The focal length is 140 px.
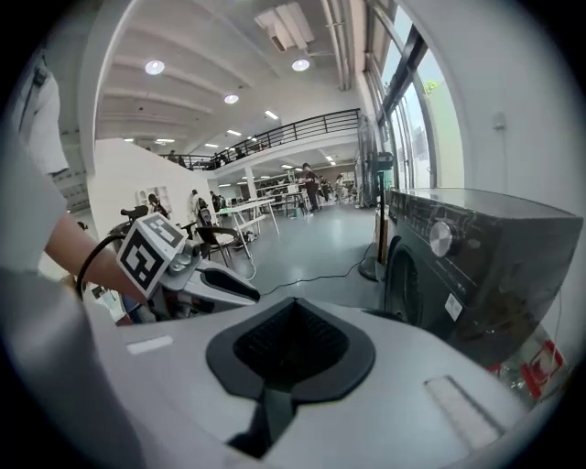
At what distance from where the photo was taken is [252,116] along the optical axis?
4.06 metres

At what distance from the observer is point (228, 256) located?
2.06 metres

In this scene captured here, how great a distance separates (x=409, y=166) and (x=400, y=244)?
2547mm

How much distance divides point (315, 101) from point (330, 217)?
395.4cm

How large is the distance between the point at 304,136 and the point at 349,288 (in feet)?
15.77

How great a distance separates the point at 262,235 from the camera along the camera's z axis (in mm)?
2830

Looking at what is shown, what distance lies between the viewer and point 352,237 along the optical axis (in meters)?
2.15

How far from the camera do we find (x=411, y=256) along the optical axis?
33.1 centimetres

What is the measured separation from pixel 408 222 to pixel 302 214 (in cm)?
383.8

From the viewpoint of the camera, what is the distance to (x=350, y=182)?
4451 millimetres

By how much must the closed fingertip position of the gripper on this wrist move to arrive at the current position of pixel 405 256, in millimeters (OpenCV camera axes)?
(490, 70, 401)

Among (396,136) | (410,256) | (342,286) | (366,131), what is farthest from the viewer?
(396,136)

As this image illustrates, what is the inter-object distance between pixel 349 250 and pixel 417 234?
61.84 inches

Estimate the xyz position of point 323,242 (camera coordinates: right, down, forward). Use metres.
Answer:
(0.455, 0.212, 2.148)

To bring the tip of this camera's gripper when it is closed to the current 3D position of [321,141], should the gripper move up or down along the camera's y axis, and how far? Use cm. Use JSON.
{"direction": "up", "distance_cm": 295.1}

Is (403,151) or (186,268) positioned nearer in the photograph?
(186,268)

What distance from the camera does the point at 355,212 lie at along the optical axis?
11.802 feet

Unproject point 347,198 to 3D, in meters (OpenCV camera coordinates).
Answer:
(1.823, -1.056, 4.567)

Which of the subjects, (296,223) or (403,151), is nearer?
(403,151)

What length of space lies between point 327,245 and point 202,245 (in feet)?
5.45

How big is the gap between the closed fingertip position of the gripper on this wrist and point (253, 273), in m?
1.63

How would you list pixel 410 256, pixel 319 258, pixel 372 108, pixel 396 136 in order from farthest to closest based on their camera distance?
pixel 372 108
pixel 396 136
pixel 319 258
pixel 410 256

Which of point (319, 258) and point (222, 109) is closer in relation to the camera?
point (319, 258)

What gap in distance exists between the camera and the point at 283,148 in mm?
4473

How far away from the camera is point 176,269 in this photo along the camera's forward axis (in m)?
0.13

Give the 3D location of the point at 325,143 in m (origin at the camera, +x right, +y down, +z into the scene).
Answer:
(1.015, -2.824, 4.105)

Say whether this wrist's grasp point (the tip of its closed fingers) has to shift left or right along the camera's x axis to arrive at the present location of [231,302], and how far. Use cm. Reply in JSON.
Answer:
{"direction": "left", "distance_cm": 6.8}
